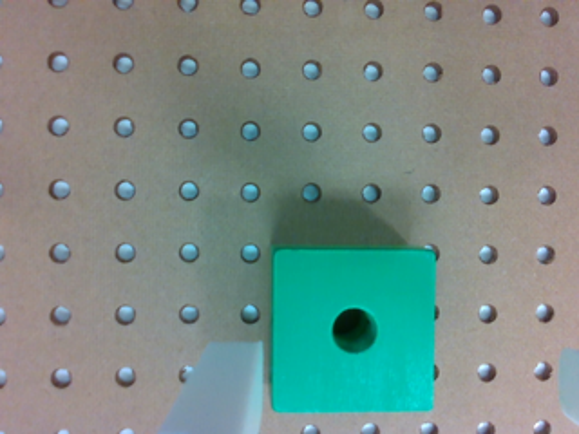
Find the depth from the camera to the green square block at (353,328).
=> Its depth is about 0.228 m.
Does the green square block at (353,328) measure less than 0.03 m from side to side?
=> no
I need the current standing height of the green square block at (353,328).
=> Its top is 0.032 m up.
